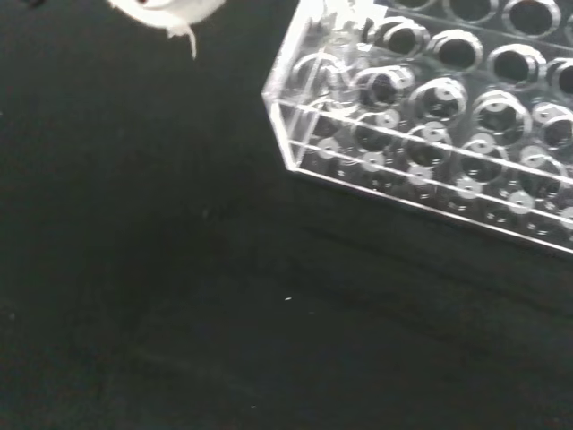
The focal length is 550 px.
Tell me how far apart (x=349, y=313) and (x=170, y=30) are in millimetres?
204

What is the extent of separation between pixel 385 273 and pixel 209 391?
0.105 meters

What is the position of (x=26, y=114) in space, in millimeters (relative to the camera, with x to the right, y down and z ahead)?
(-158, -61, 332)

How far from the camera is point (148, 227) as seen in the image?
299mm

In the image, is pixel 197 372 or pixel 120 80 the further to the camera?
pixel 120 80

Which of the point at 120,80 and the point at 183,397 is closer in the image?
the point at 183,397

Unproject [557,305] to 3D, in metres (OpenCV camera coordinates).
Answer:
(0.128, 0.043, 0.263)

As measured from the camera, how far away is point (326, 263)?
282mm

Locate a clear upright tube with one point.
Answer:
[344,54]

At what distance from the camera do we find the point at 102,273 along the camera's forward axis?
11.57 inches

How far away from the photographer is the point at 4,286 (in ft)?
0.978

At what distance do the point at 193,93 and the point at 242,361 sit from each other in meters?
0.157

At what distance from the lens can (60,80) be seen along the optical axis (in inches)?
13.25

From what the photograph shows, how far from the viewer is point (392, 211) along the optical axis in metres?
0.287

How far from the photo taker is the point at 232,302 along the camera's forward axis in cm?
28.1

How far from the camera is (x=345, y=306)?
0.899ft

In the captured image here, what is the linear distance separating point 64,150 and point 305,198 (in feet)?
0.477

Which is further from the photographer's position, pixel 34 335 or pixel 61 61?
pixel 61 61
